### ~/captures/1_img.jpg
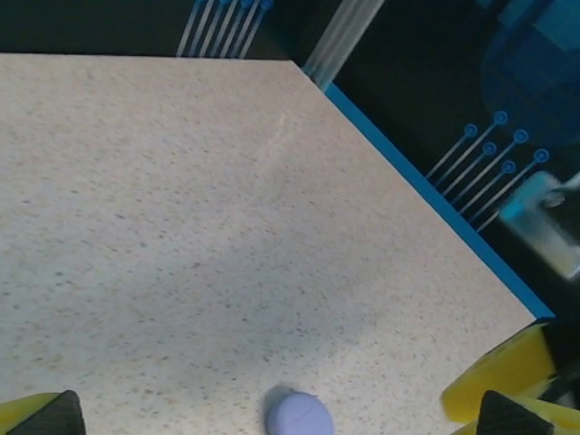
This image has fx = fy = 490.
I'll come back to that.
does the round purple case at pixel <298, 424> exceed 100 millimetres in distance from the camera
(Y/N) Y
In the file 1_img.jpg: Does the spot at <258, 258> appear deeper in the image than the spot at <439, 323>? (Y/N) N
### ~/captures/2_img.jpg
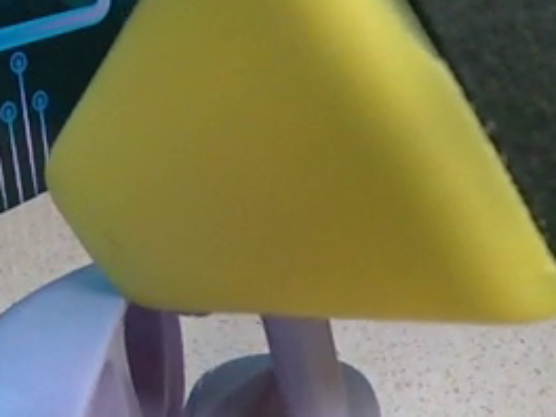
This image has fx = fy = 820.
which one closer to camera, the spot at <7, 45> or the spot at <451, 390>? The spot at <451, 390> is nearer the lens.
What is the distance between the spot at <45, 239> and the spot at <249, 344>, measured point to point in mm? About 229 millimetres apart.
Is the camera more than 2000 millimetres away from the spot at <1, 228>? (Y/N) N
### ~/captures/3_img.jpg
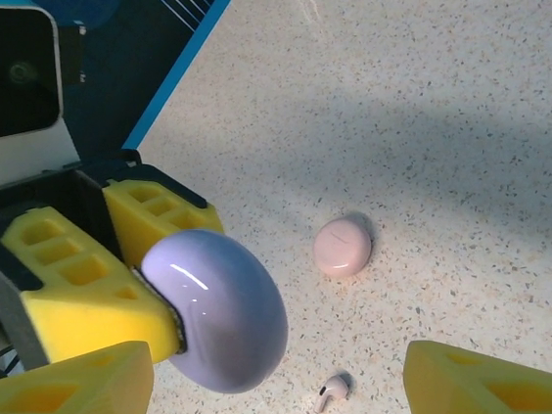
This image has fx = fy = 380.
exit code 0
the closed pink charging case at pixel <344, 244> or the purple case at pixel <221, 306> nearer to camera The nearer one is the purple case.
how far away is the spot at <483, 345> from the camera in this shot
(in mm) Around 238 millimetres.
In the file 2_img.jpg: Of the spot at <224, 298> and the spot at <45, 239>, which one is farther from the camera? Farther: the spot at <45, 239>
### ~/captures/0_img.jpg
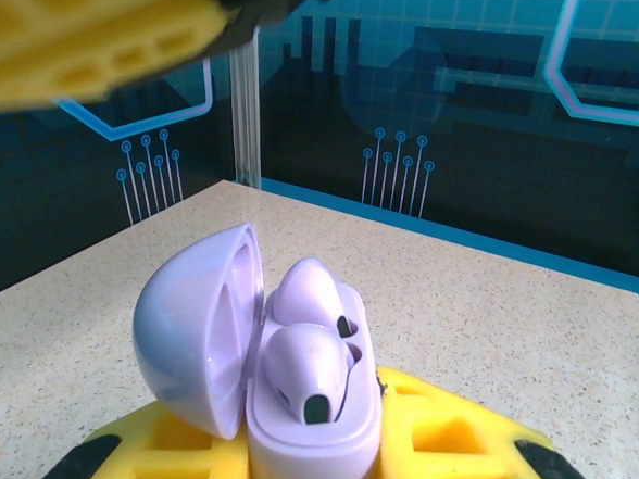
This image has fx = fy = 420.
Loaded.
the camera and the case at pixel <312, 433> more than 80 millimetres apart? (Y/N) N
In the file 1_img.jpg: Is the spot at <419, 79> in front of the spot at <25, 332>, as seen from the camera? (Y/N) N
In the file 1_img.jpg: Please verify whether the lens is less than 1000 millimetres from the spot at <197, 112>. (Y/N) Y
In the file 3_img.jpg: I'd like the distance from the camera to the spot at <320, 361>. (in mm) I'd say 296 millimetres.
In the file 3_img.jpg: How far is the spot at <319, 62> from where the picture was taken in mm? Around 448 millimetres.
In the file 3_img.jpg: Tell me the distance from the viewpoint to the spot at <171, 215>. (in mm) It's 132 millimetres away.
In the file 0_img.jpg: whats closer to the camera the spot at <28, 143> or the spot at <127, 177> The closer one is the spot at <28, 143>.
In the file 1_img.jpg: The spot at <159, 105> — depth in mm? 532 millimetres.
